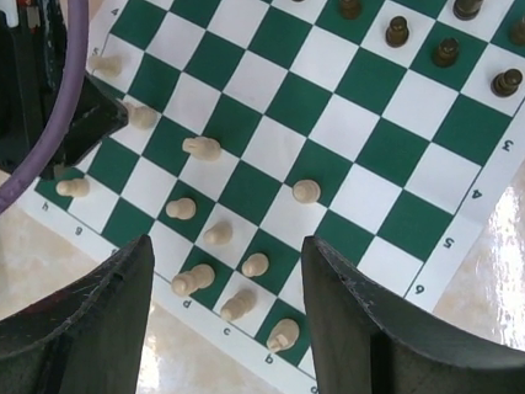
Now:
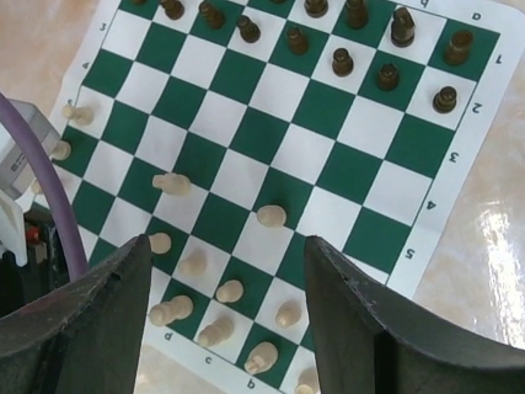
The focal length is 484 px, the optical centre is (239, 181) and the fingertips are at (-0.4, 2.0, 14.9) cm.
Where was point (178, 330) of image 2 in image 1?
[198, 299]
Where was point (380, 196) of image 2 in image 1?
[423, 180]
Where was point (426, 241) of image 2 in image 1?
[467, 232]
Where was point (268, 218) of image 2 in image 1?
[303, 194]
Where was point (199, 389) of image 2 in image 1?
[216, 359]
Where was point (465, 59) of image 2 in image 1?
out of view
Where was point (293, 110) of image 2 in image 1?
[337, 79]
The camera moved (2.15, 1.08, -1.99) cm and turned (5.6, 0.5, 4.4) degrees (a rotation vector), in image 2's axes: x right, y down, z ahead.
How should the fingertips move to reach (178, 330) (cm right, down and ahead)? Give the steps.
In image 1: (198, 299)
Lens distortion: small
With the camera's turn undone = (198, 299) rotated by (-5.6, -0.5, -4.4) degrees = (204, 354)
Disparity in x = 204 - 178 = 26 px
Pixels from centre = 204 - 239 = -35 px
Depth = (focal length * move right - pixels from centre * move ahead) / disparity = (484 * 2.15 - (-35) * (-1.99)) / 26 = (1040.6 - 69.65) / 26 = 970.95 / 26 = 37.3 cm
Right of the camera = (x - centre x) * depth / focal length = (178 - 239) * 37.3 / 484 = -4.7 cm
Down from the camera = (y - centre y) * depth / focal length = (330 - 181) * 37.3 / 484 = 11.5 cm
Offset = (right, down, depth) - fingertips = (-4.7, 11.5, 37.3) - (-0.4, 2.0, 14.9) = (-4.3, 9.5, 22.4) cm
Between the fingers? no
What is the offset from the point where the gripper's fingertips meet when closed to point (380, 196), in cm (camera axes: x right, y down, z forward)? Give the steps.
In image 1: (423, 180)
Lens distortion: small
With the camera's turn undone = (423, 180) rotated by (-5.6, -0.5, -4.4) degrees = (420, 213)
Disparity in x = 420 - 380 = 40 px
Pixels from centre = 420 - 239 = 181 px
Depth = (focal length * move right - pixels from centre * move ahead) / disparity = (484 * 2.15 - 181 * (-1.99)) / 40 = (1040.6 - (-360.19)) / 40 = 1400.79 / 40 = 35.0 cm
Right of the camera = (x - centre x) * depth / focal length = (380 - 239) * 35.0 / 484 = 10.2 cm
Down from the camera = (y - centre y) * depth / focal length = (196 - 181) * 35.0 / 484 = 1.1 cm
Offset = (right, down, depth) - fingertips = (10.2, 1.1, 35.0) - (-0.4, 2.0, 14.9) = (10.6, -0.9, 20.1) cm
Between the fingers? no
